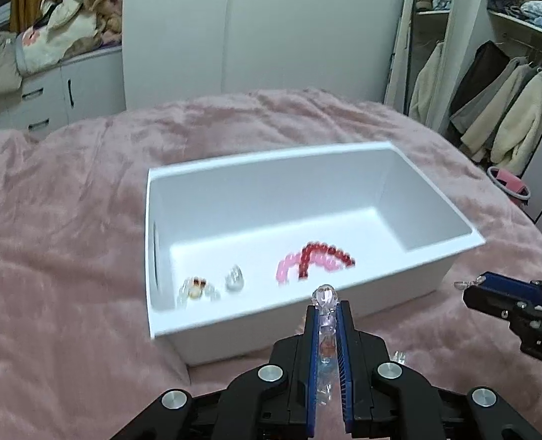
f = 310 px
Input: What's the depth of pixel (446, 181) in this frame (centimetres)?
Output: 45 cm
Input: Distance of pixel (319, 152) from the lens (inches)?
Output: 13 in
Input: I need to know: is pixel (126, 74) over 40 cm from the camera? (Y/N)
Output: Y
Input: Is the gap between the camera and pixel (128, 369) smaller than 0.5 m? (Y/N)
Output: Y
